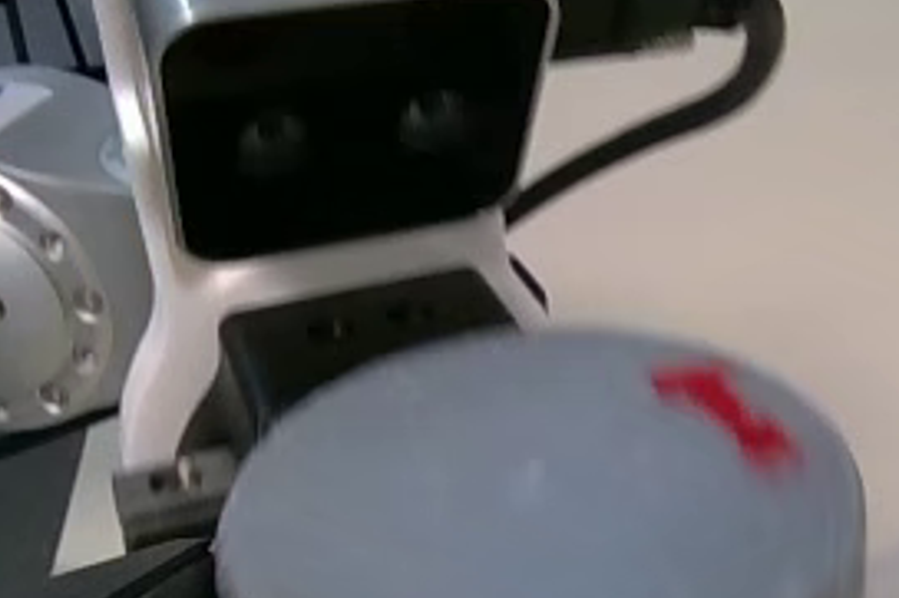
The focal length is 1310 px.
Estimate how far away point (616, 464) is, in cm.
9.7
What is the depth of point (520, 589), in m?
0.087
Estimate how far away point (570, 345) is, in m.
0.114
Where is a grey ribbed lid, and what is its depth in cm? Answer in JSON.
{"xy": [527, 560], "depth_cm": 8.9}
